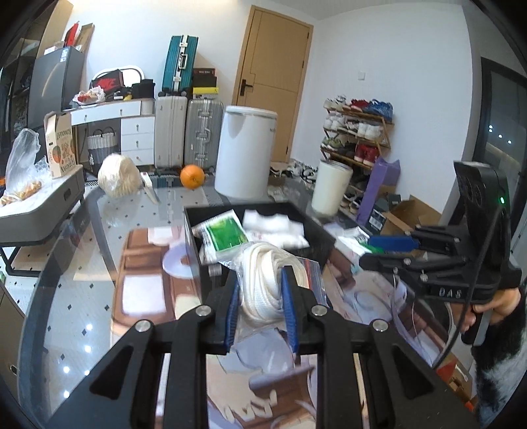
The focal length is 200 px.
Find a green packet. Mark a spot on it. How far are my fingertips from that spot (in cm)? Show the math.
Where the fingertips would meet: at (261, 271), depth ~ 13.1 cm
Green packet: at (222, 233), depth ~ 24.5 cm
Forward = object depth - fingertip depth = 24.5 - 13.1 = 11.4 cm
Right of the fingertips ~ -4.9 cm
Down from the fingertips ~ -1.8 cm
Straight-line distance = sqrt(forward**2 + right**2 + down**2) = sqrt(11.4**2 + (-4.9)**2 + (-1.8)**2) = 12.5 cm
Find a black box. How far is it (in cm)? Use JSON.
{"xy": [207, 276], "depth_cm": 18.5}
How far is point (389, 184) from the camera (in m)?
1.352
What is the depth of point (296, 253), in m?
0.226
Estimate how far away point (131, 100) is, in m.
1.303
